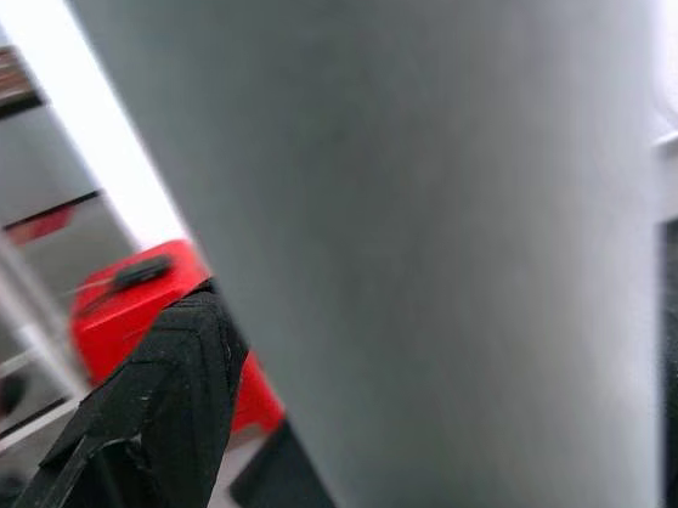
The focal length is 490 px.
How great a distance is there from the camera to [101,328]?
2.580 ft

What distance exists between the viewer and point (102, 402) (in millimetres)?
66

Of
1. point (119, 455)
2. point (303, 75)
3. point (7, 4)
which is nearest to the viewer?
point (303, 75)

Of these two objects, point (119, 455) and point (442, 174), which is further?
point (119, 455)

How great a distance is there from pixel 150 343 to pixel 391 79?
5.7 cm

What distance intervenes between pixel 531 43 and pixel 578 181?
1.1 cm

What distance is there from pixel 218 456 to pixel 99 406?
0.021 meters

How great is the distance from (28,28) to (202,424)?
0.987 meters

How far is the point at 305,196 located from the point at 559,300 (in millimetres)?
24

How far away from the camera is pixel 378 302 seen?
0.042m

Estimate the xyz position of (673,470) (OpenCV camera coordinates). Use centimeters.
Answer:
(4.2, 2.7, 6.3)

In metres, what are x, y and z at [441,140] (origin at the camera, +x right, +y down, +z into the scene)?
(0.008, -0.008, 0.036)

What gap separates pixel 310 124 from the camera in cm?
3.5

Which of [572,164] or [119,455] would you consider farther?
[119,455]

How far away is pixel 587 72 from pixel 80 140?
979 millimetres

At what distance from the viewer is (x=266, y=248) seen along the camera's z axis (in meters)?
0.042

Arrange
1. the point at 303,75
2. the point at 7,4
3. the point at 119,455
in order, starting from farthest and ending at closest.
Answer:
1. the point at 7,4
2. the point at 119,455
3. the point at 303,75

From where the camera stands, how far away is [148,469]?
0.064 m

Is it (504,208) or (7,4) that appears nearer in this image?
(504,208)

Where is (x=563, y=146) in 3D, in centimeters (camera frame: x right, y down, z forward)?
(1.7, -0.8, 3.8)

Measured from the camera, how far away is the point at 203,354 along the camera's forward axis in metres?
0.076

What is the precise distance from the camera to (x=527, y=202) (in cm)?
4.0

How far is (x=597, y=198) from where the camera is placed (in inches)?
1.57
